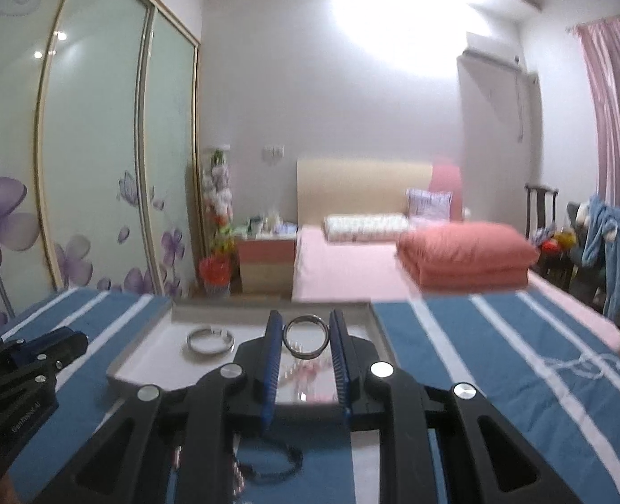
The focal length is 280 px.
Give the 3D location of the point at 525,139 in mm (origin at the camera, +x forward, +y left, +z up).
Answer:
(2124, -2349, 1224)

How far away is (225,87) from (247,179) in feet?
2.906

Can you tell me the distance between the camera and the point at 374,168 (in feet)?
7.170

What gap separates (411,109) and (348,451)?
253.6cm

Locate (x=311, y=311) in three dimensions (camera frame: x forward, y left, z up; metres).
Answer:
(0.416, -0.002, -0.091)

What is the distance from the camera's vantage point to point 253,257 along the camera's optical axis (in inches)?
82.46

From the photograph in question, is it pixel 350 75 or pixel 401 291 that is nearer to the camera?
pixel 401 291

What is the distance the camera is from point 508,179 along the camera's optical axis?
2.247 metres

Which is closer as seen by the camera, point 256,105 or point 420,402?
point 420,402

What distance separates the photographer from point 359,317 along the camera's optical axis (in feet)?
1.350

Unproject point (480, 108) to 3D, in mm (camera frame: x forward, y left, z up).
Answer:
(2060, -1680, 1412)

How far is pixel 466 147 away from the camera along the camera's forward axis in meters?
2.174

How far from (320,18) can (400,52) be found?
31.34 inches

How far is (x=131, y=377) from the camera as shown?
0.875ft

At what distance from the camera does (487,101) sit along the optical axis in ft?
6.671

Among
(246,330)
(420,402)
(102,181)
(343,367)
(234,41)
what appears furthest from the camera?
(234,41)

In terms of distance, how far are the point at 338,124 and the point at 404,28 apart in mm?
1262

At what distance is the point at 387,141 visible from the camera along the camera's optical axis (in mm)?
2177

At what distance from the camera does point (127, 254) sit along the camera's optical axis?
130.5 cm

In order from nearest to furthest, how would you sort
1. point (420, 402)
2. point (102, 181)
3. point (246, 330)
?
1. point (420, 402)
2. point (246, 330)
3. point (102, 181)

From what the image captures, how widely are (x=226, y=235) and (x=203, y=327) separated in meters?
1.867

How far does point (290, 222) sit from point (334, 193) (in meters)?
0.451
